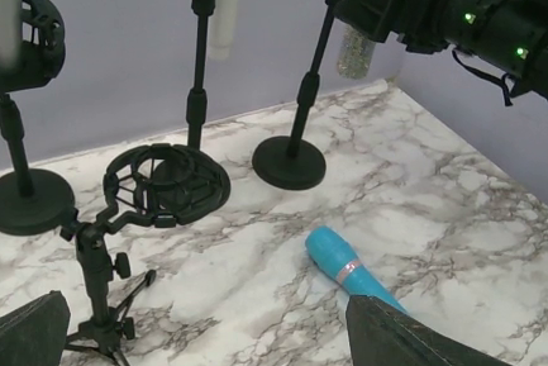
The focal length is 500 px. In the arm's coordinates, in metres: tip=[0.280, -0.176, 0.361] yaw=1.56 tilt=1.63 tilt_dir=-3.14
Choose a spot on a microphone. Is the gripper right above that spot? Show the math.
Microphone: pixel (6, 6)
Spot straight below the gripper: below the image
Offset right in the image ≈ -0.158 m
Offset up in the image ≈ 0.291 m
Image right, in the arm's axes = (cos(yaw), sin(yaw)) = (cos(1.56), sin(1.56)) = (0.011, 1.000)
Image up, in the arm's axes = (-sin(yaw), cos(yaw)) = (-1.000, 0.011)
Move = offset right · image right + offset up · image up = -0.158 · (0.011, 1.000) + 0.291 · (-1.000, 0.011) = (-0.293, -0.155) m
Goal = tip + move = (0.280, -0.176) + (-0.293, -0.155) = (-0.013, -0.331) m
Distance to move = √((-0.293)² + (-0.155)²) = 0.331 m
Lined up (within 0.02 m)? 0.331 ≥ 0.02, so no
